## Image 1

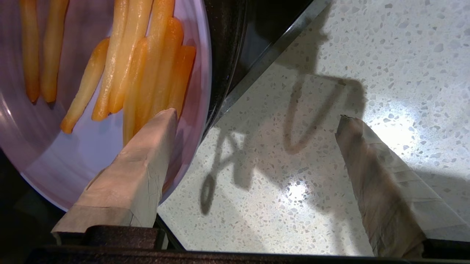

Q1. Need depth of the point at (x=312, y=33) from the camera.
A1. Approximately 16.0 centimetres

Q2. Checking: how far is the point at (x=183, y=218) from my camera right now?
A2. Approximately 24.3 centimetres

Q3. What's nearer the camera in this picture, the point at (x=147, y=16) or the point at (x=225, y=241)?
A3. The point at (x=147, y=16)

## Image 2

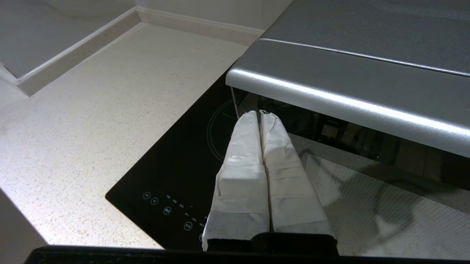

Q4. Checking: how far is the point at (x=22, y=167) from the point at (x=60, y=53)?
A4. Approximately 36.3 centimetres

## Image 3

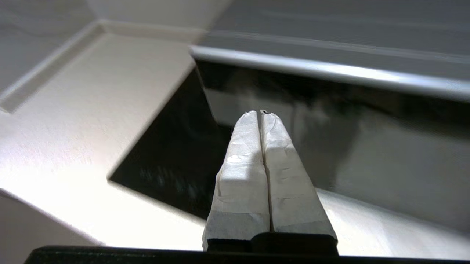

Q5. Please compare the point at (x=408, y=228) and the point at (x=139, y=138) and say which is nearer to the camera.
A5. The point at (x=408, y=228)

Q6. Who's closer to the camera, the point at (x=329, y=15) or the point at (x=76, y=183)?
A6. The point at (x=329, y=15)

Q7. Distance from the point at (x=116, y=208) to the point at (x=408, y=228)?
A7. Approximately 51.0 centimetres

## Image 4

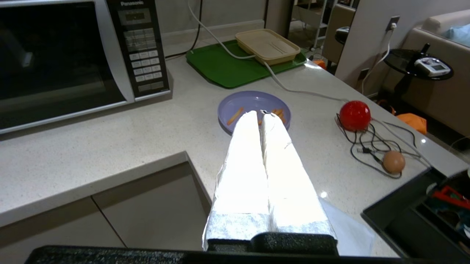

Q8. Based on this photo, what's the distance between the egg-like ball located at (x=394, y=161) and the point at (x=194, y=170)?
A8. Approximately 46.4 centimetres

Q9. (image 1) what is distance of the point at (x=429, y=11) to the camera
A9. Approximately 13.6 centimetres

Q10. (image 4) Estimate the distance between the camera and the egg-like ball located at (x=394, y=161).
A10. Approximately 54.0 centimetres

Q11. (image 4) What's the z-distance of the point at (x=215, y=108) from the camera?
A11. Approximately 69.6 centimetres

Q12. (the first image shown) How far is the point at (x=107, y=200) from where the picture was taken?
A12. Approximately 7.2 centimetres

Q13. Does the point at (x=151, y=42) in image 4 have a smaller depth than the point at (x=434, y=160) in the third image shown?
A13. No

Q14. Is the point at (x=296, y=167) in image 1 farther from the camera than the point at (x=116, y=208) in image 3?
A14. No

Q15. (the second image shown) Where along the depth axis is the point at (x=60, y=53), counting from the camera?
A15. Approximately 67.4 centimetres

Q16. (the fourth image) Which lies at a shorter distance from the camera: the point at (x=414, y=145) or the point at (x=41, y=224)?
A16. The point at (x=41, y=224)

